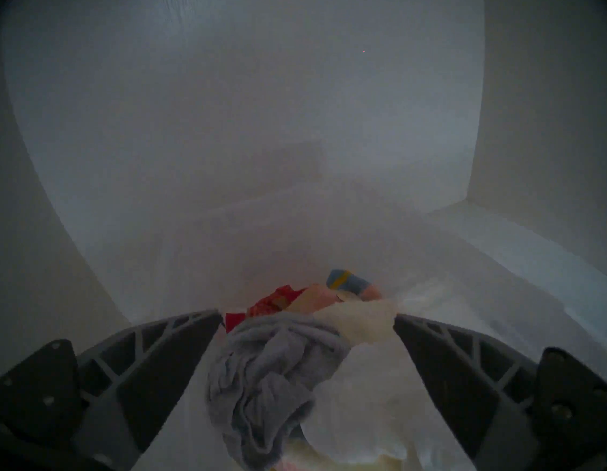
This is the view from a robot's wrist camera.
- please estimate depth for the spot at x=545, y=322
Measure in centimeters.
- 36.7 centimeters
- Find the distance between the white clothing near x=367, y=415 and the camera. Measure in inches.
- 8.1 inches
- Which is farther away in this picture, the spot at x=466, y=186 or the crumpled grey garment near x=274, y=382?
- The spot at x=466, y=186
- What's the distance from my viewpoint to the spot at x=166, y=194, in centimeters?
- 43.7 centimeters
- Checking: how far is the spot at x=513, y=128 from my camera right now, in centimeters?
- 56.7 centimeters
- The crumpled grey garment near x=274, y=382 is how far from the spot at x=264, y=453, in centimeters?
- 6.1 centimeters
